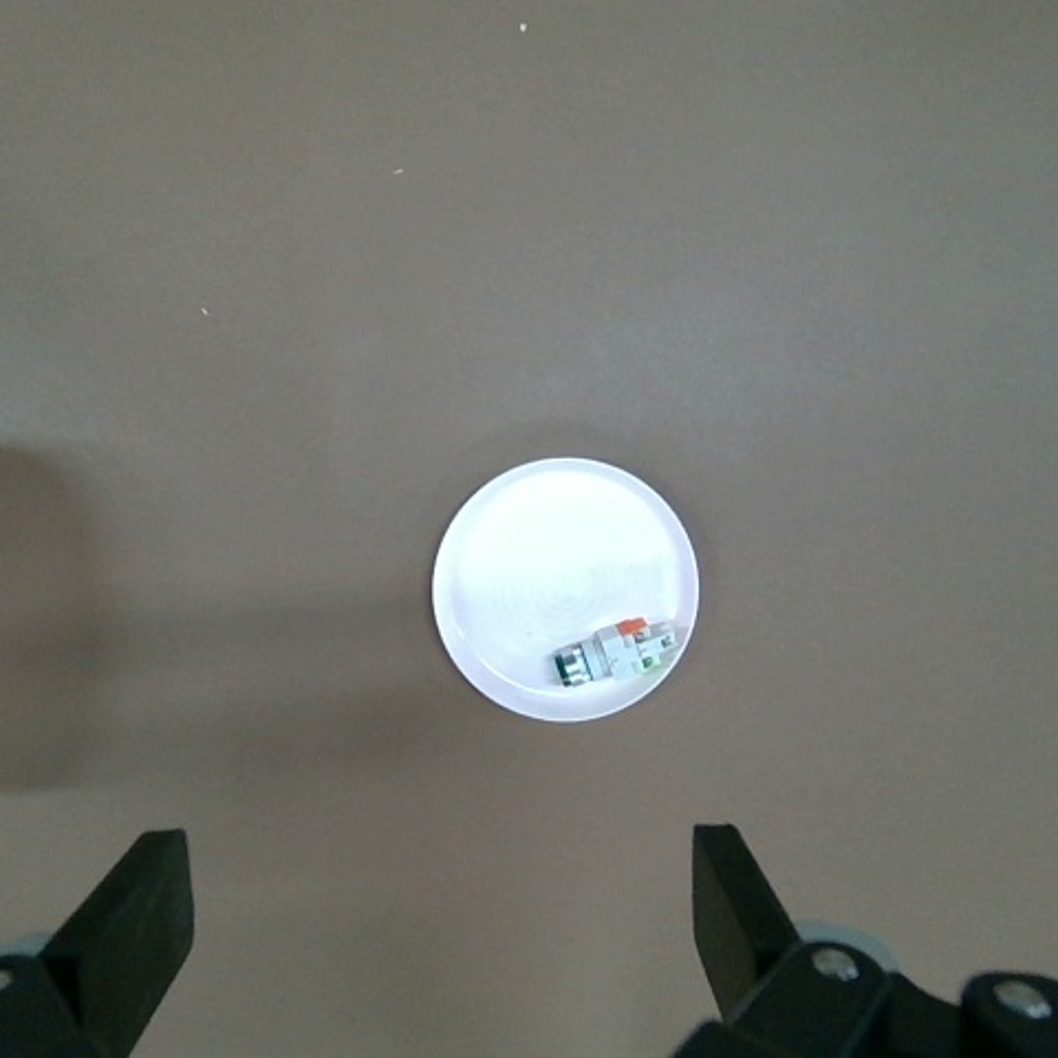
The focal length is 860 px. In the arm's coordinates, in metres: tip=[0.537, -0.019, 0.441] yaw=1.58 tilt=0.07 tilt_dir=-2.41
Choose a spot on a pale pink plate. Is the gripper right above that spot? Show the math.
Pale pink plate: at (538, 552)
Where the gripper would land: (505, 575)
Error right in the picture ~ 0.023 m
Error up in the picture ~ 0.017 m
Picture right, in the arm's axes = (cos(yaw), sin(yaw)) = (cos(1.58), sin(1.58)) = (-0.009, 1.000)
Picture up, in the arm's axes = (-sin(yaw), cos(yaw)) = (-1.000, -0.009)
Move = error right * picture right + error up * picture up = 0.023 * (-0.009, 1.000) + 0.017 * (-1.000, -0.009) = (-0.017, 0.023) m
New position = tip + move = (0.537, -0.019) + (-0.017, 0.023) = (0.520, 0.004) m
Length of the move = sqrt((-0.017)**2 + 0.023**2) = 0.029 m
Lined up (within 0.02 m)? 0.029 >= 0.02, so no
